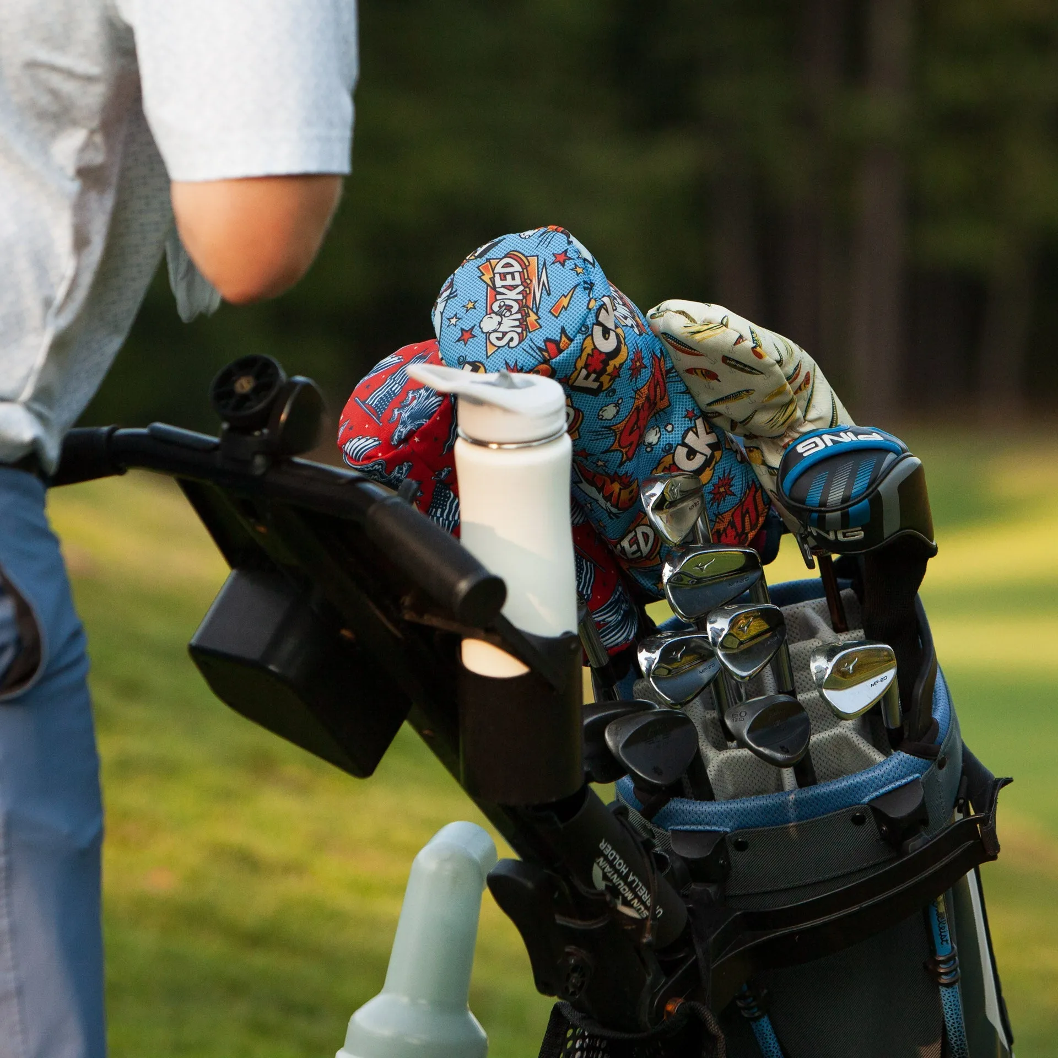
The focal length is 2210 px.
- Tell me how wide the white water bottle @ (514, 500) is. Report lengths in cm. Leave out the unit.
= 6.4
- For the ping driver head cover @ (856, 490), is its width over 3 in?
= yes
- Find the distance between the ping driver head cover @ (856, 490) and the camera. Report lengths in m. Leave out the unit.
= 1.578
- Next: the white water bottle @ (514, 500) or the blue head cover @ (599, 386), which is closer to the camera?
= white water bottle
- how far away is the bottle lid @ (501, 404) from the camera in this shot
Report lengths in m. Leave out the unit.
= 1.268
